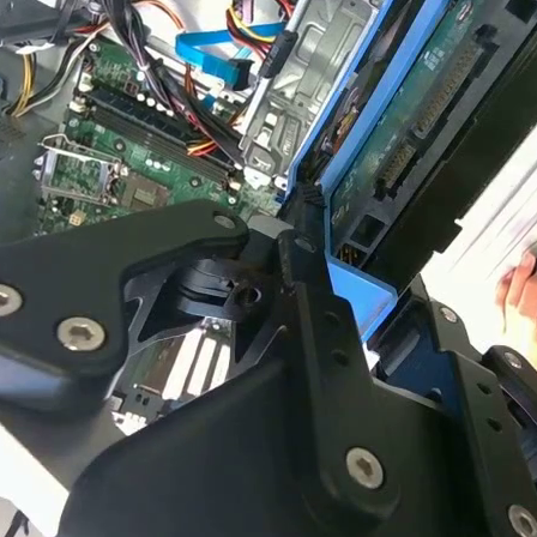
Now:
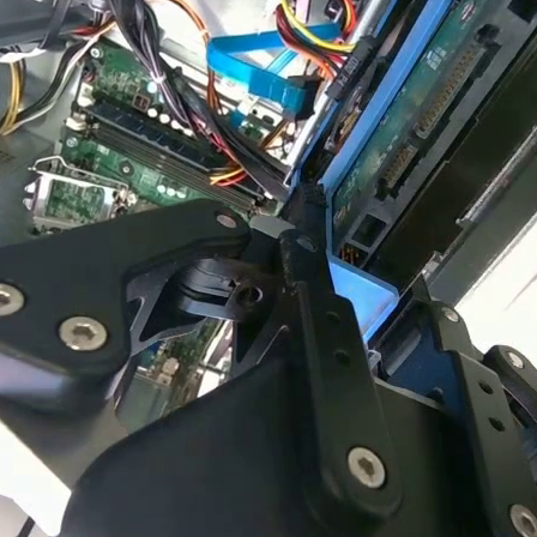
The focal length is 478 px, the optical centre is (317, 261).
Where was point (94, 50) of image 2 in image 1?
[92, 45]
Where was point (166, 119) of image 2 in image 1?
[151, 102]
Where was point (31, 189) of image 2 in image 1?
[40, 162]
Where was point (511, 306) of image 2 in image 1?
[454, 268]
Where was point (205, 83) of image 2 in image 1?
[183, 72]
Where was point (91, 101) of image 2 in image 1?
[90, 87]
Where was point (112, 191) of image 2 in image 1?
[107, 164]
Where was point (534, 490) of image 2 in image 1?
on the gripper
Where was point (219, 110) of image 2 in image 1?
[194, 94]
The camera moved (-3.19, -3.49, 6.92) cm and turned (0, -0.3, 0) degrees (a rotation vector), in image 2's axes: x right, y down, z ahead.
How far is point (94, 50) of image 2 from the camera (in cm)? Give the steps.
In image 1: (92, 45)
Lens distortion: small
Without the rotation = (92, 45) rotated by (0, 0.3, 0) degrees = (95, 46)
Parallax in y = 46 - 50 = -4 px, too small to triangulate
Depth by eye ≈ 32.3 cm
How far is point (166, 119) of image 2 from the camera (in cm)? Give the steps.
In image 1: (151, 102)
Lens distortion: small
Without the rotation = (151, 102) rotated by (0, 0.3, 0) degrees = (154, 102)
Parallax in y = 102 - 119 = -17 px
Pixels from centre = 102 - 261 = -159 px
Depth = (focal length × move down - pixels from centre × move ahead) / parallax = (478 × (-3.49) - (-159) × 6.92) / (-17) = (-1668.22 - (-1100.28)) / (-17) = -567.94 / (-17) = 33.4 cm
